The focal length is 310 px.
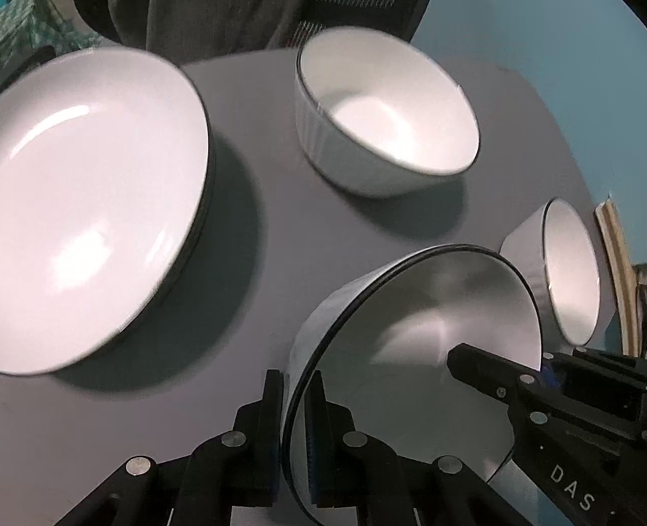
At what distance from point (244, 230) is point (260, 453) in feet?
0.37

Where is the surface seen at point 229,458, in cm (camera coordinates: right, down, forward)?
(-2.3, 4.8, 6.3)

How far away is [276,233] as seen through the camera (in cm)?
16.1

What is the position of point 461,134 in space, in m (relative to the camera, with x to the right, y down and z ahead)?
(0.080, -0.075, 0.154)

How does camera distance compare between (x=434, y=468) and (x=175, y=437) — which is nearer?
(x=434, y=468)

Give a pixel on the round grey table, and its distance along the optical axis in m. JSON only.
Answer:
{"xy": [241, 109], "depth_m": 0.171}

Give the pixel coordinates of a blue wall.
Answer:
(545, 34)

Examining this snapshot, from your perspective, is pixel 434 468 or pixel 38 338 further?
pixel 38 338

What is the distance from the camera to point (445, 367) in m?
0.16

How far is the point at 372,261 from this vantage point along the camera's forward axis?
0.576 ft

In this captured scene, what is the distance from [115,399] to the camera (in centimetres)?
11.6

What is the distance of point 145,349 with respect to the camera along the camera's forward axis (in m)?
0.13

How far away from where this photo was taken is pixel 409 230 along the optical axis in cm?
18.9

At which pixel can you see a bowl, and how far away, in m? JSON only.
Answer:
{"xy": [384, 114], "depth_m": 0.183}

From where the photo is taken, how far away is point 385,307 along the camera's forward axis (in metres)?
0.15

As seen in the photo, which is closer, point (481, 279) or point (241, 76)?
point (481, 279)

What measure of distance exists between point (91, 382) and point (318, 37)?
0.698 feet

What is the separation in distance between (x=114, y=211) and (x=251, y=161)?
0.08 meters

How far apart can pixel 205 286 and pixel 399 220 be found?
0.12m

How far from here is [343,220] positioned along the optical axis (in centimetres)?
17.6
